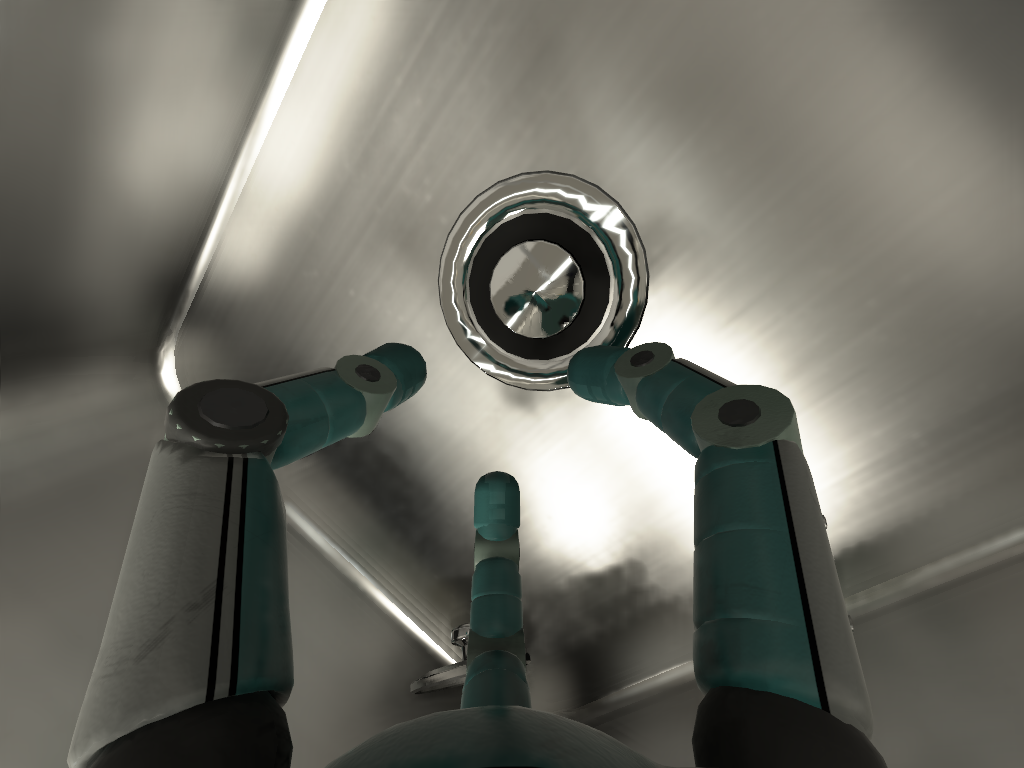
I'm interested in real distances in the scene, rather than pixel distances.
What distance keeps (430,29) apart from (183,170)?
12.0 cm

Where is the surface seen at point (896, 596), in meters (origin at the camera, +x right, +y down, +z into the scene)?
(0.165, 0.091, 0.163)

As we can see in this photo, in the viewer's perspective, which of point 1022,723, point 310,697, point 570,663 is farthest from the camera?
point 570,663

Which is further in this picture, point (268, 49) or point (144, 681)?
point (268, 49)

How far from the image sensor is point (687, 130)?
0.436 ft

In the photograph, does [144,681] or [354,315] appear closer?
[144,681]

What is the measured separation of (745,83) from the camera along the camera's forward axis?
0.125 meters

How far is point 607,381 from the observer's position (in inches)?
4.33

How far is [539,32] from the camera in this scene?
0.135 meters

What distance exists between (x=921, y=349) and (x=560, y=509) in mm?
156

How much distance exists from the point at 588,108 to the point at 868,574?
0.742 ft

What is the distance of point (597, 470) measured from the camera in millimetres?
183

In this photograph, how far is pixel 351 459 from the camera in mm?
220

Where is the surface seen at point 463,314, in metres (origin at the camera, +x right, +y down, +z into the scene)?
(-0.022, -0.032, 0.174)

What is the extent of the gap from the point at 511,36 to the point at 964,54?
0.454 ft

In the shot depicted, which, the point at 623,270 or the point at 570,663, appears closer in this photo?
the point at 623,270

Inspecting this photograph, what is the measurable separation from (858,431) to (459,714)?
7.28 inches

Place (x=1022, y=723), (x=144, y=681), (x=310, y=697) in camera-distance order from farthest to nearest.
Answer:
1. (x=310, y=697)
2. (x=1022, y=723)
3. (x=144, y=681)

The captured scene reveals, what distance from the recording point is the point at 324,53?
0.155 m

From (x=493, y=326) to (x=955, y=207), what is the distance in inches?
6.39

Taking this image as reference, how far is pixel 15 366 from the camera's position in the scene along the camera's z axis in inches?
6.86

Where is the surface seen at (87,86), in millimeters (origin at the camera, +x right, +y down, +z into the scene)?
(-138, -97, 123)

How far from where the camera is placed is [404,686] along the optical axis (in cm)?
23.1
